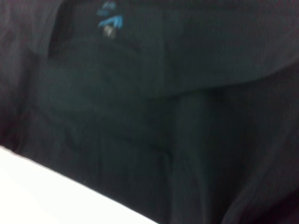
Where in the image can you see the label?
(109, 21)

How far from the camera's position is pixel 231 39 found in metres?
0.258

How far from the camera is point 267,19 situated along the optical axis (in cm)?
24.6

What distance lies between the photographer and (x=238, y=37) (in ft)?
0.836

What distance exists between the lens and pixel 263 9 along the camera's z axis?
249 millimetres

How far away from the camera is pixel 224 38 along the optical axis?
0.261m
